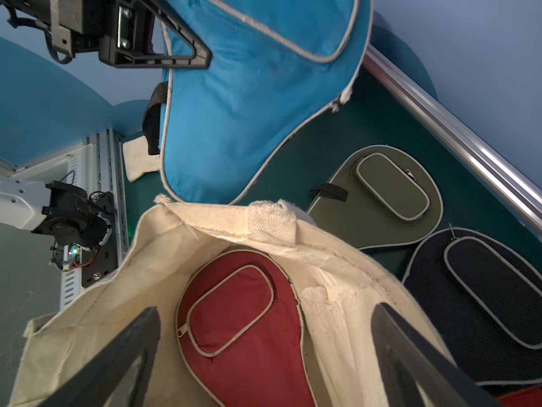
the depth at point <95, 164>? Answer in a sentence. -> From the viewpoint of this photo, point <95, 164> is 59.1cm away.
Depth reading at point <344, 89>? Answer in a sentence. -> The z-distance from the camera to point <344, 89> is 24.4cm.
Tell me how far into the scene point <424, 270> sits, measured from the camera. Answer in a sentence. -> The depth of point <424, 270> is 40.0cm.
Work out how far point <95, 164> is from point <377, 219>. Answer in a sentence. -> A straight line from point <95, 164> to point <377, 219> would be 71.5cm long.
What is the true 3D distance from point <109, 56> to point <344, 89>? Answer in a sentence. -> Taking depth into account, point <109, 56> and point <344, 89> are 22.3cm apart.
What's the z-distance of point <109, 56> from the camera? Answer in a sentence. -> Seen from the camera, point <109, 56> lies at a depth of 18.0cm.
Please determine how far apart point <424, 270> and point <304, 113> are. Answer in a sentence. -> The distance separating point <424, 270> and point <304, 113> is roughly 33.1cm.
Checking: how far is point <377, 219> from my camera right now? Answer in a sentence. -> Seen from the camera, point <377, 219> lies at a depth of 46.0cm.
